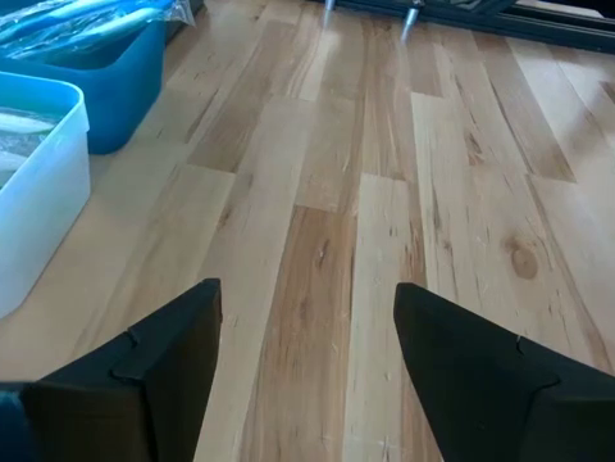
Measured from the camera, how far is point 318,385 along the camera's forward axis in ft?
0.650

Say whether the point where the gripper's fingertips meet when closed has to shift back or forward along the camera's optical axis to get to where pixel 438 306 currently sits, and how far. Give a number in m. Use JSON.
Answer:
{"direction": "back", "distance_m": 0.019}

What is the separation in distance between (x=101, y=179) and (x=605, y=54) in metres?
0.627

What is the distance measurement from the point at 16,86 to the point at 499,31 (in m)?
0.564

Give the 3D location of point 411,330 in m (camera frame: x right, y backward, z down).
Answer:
(0.023, -0.096, 0.023)

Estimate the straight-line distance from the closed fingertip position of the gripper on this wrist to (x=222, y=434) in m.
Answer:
0.101

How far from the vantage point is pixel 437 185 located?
321 mm

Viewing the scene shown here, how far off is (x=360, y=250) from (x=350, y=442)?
114 millimetres

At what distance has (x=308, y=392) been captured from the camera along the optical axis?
0.195 m

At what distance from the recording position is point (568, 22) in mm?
576

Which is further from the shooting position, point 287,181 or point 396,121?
point 396,121

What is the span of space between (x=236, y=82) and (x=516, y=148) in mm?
255

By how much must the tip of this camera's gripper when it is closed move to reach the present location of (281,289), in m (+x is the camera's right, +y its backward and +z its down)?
(-0.016, -0.123, 0.012)

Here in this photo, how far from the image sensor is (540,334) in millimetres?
242

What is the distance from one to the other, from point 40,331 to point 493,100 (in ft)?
1.425

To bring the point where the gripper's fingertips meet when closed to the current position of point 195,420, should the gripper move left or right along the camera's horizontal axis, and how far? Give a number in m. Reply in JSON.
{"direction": "left", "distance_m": 0.023}

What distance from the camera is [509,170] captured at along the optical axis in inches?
13.81

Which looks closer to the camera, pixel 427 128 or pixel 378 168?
pixel 378 168

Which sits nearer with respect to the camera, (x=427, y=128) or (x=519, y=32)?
(x=427, y=128)

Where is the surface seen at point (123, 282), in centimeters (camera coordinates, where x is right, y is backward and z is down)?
(-10.0, -21.7, 2.8)

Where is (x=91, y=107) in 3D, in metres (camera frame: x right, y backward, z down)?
(-0.133, -0.244, -0.076)

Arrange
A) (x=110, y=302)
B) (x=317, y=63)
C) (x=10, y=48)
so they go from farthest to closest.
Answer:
(x=317, y=63) > (x=10, y=48) > (x=110, y=302)

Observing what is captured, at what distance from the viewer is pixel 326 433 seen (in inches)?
7.24

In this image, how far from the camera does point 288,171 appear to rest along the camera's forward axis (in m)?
0.304

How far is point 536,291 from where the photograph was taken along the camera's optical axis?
10.34 inches

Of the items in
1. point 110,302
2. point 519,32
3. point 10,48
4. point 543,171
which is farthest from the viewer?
point 519,32

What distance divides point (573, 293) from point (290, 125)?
231 millimetres
